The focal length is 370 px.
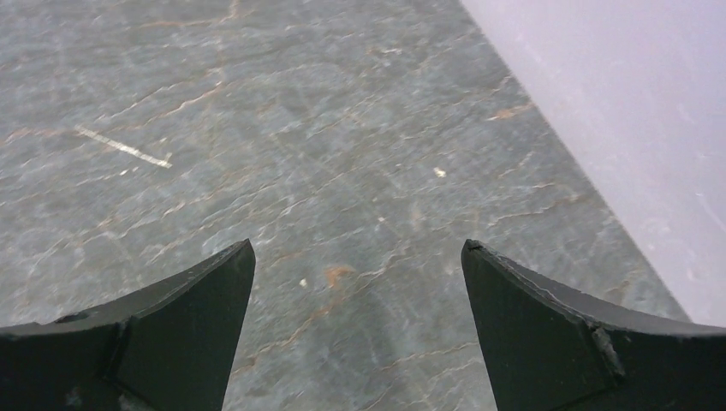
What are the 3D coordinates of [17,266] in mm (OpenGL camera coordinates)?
(-185, -32, -198)

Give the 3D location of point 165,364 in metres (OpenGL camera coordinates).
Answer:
(-0.044, -0.035, -0.082)

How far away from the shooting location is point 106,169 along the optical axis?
238mm

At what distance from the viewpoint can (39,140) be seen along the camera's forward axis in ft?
0.779

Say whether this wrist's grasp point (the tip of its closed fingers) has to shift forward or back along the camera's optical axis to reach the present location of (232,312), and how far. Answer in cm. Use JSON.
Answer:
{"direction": "back", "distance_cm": 2.6}

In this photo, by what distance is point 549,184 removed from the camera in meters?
0.326

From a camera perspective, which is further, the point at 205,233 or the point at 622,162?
the point at 622,162

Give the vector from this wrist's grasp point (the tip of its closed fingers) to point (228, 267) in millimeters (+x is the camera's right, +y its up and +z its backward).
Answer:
(-42, -3, 30)

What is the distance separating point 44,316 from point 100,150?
109mm

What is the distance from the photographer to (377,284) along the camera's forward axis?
24.0 centimetres

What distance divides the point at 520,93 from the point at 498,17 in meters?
0.128

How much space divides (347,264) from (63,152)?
197mm

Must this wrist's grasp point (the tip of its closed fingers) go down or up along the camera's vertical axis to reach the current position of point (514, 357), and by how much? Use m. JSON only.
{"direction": "down", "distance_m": 0.024}

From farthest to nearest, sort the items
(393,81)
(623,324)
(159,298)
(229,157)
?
(393,81), (229,157), (159,298), (623,324)

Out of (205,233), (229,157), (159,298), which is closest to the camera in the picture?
(159,298)

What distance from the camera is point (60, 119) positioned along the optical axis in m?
0.249

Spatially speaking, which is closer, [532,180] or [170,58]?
[170,58]

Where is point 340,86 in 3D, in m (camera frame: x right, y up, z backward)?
(-0.018, 0.107, -0.328)

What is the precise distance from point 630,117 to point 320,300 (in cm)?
32.7

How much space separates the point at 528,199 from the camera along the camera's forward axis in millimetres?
310

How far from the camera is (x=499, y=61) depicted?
40.7 centimetres

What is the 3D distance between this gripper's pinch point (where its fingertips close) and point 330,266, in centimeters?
9.4

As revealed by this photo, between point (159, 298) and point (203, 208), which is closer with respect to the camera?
point (159, 298)

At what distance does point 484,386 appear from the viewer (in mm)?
222

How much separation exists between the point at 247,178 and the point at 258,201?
20 millimetres

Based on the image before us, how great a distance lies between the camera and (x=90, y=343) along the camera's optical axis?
6.0 centimetres

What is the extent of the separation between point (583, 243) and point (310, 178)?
0.225 meters
